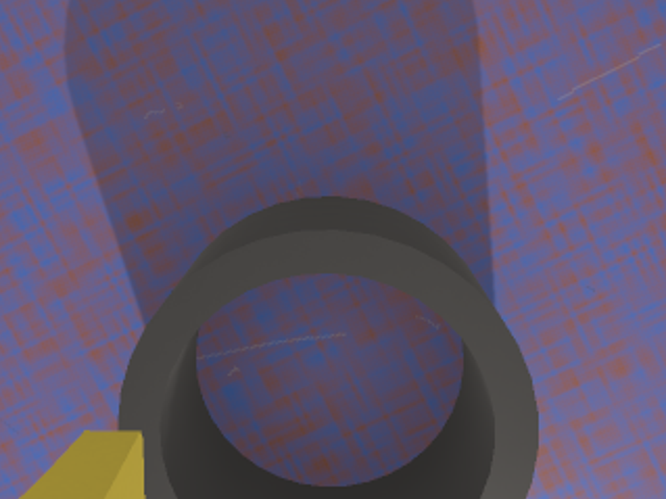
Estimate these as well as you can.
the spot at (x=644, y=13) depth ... 0.215m.
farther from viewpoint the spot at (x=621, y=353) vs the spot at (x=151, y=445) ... The spot at (x=621, y=353).
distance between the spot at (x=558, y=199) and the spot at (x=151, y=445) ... 0.124m.
